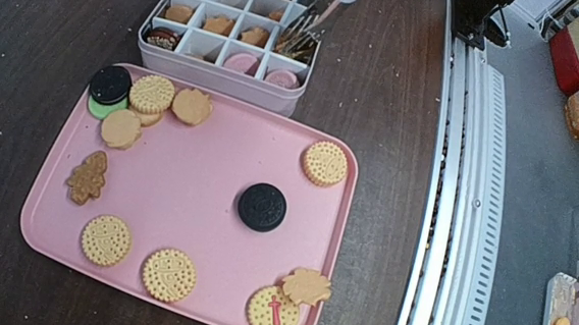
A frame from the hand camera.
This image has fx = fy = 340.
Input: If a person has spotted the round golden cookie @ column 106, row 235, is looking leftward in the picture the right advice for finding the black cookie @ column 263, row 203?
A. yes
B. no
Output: B
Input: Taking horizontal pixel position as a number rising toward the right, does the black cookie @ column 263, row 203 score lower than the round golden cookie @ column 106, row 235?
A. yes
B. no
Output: B
